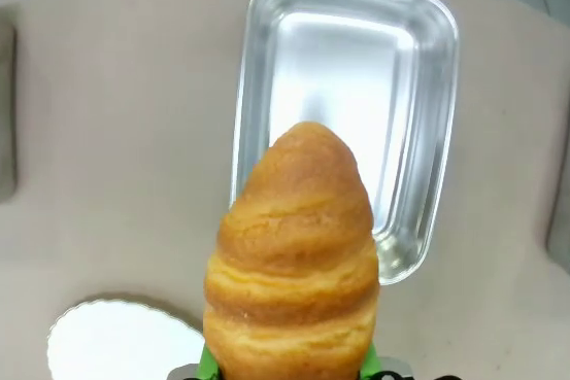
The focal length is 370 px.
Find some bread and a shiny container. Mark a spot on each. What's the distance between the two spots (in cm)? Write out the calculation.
Bread: pixel (293, 280), depth ≈ 10.9 cm
Shiny container: pixel (351, 56), depth ≈ 23.7 cm
Offset in the image plane ≈ 15.0 cm
Depth offset = 23.7 − 10.9 = 12.8 cm
Straight-line distance = √(offset in the image plane² + depth offset²) = √(15.0² + 12.8²) = 19.7 cm
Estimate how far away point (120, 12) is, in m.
0.235
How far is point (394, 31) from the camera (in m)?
0.221
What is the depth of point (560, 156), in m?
0.244
